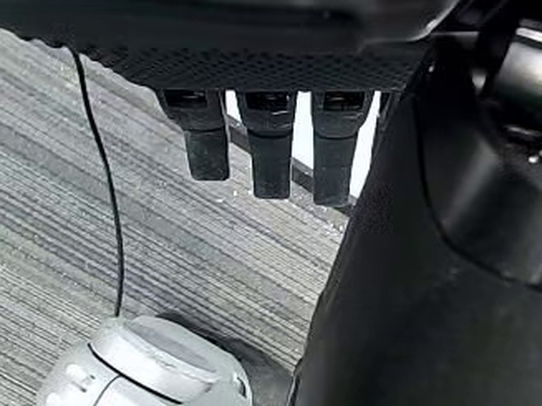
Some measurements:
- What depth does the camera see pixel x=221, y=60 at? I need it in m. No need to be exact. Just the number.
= 0.08
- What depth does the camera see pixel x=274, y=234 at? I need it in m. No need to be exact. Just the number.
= 0.55
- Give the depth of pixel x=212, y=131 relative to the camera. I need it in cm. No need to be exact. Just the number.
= 15
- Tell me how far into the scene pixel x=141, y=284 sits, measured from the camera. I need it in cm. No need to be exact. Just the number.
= 55
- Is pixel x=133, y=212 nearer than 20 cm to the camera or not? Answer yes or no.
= No
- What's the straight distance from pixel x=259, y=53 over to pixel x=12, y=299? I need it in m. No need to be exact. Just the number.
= 0.55
